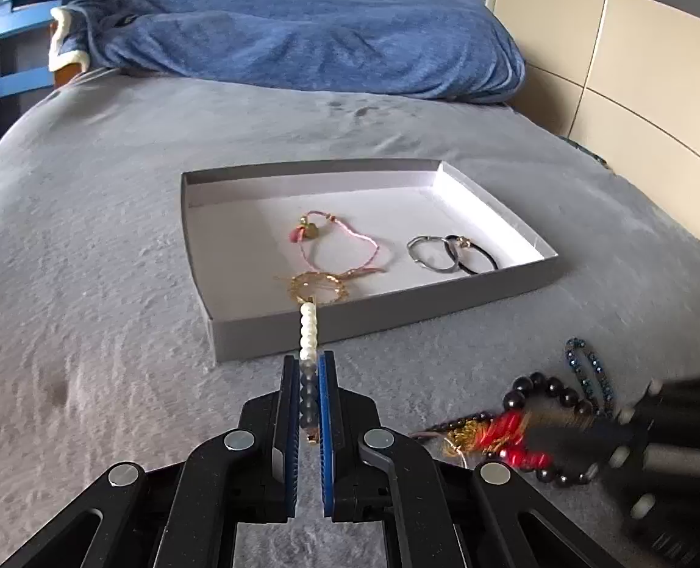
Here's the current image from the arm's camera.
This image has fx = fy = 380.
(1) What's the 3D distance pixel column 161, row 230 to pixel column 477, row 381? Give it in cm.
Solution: ~27.0 cm
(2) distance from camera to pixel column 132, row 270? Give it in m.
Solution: ~0.243 m
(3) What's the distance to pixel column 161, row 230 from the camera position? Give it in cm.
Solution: ~28.7 cm
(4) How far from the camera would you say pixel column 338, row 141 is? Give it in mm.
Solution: ~524 mm
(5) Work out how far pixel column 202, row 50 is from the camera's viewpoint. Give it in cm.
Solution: ~76.7 cm
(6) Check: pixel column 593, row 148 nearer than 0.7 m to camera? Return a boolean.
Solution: false
